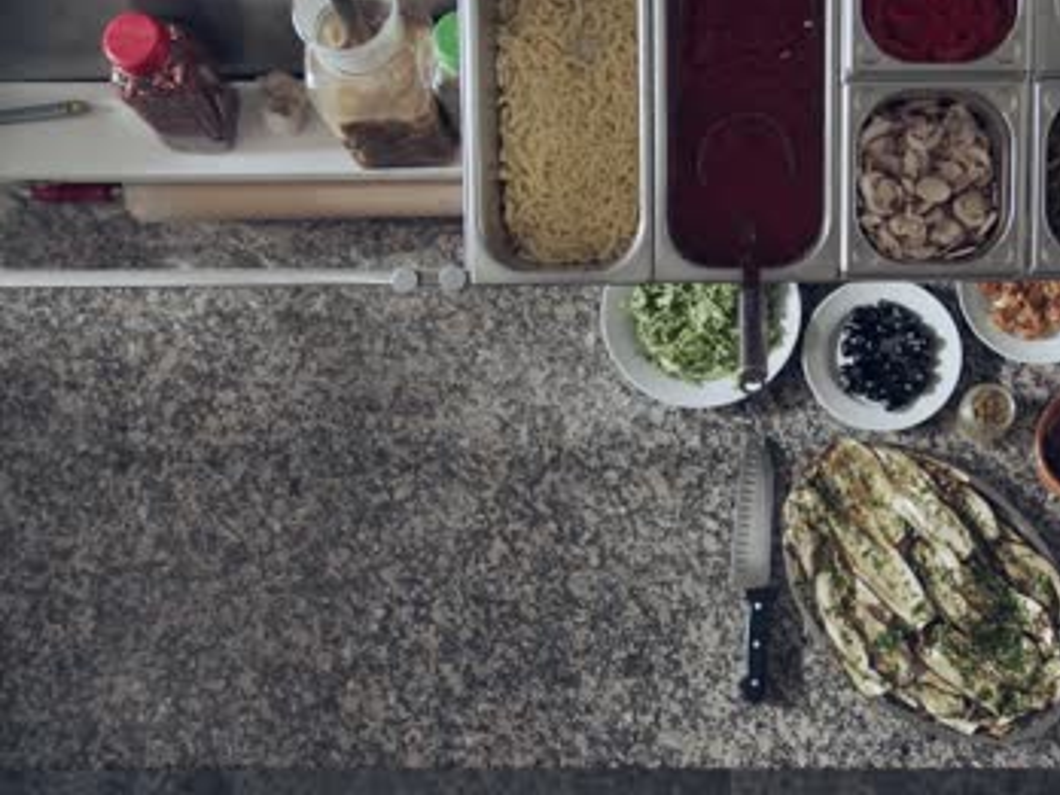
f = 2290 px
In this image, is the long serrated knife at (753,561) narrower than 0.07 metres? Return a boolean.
True
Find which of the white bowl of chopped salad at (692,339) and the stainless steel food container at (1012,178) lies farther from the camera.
Probably the white bowl of chopped salad.
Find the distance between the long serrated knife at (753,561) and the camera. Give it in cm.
Around 240.8 centimetres.
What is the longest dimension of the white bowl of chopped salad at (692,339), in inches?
It measures roughly 7.9 inches.
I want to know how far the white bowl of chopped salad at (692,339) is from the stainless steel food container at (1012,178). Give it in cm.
45.3 centimetres or so.
